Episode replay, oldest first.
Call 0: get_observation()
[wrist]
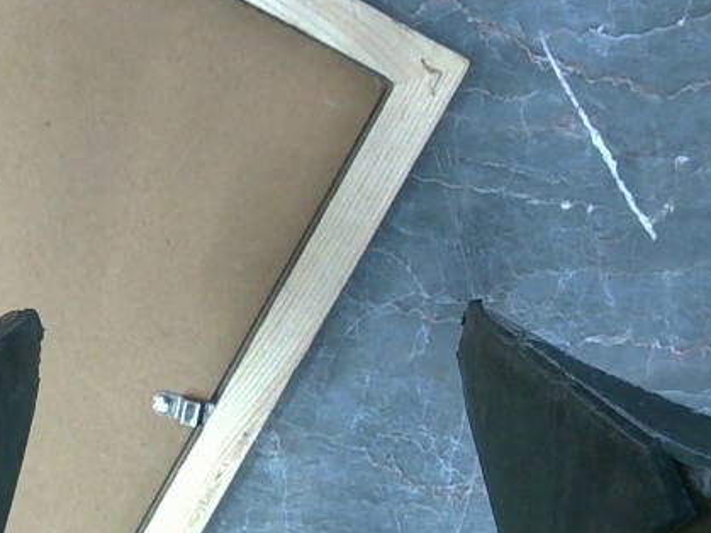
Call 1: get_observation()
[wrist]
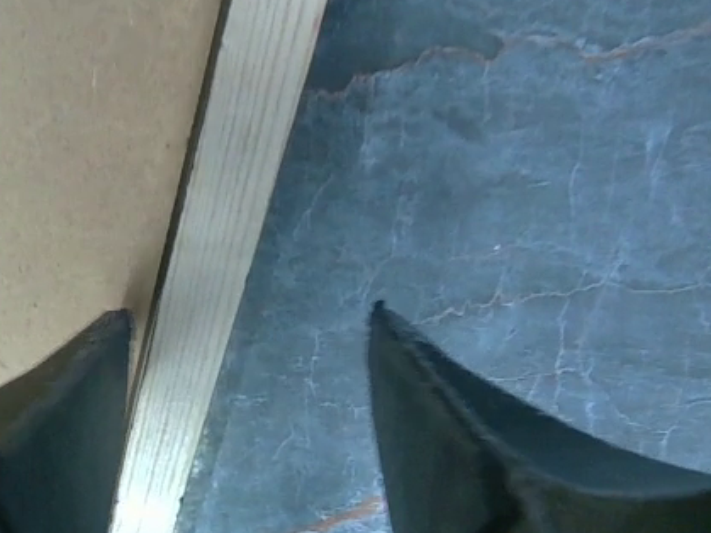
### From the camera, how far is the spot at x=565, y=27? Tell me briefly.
Roughly 14.5cm from the viewpoint.

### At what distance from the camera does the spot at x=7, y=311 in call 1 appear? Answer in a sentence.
I'd estimate 15.4cm.

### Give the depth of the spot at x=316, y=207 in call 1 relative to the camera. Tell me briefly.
15.6cm.

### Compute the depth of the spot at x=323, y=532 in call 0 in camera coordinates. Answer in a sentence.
The spot at x=323, y=532 in call 0 sits about 24.4cm away.

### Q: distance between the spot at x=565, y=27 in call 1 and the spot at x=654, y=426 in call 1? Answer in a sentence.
The distance is about 10.8cm.

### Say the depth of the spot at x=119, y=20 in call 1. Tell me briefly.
12.9cm, roughly.

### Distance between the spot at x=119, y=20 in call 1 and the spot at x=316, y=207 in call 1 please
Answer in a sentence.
My estimate is 5.5cm.

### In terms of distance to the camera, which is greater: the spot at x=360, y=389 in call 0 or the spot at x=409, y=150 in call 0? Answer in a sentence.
The spot at x=360, y=389 in call 0 sits farther back.

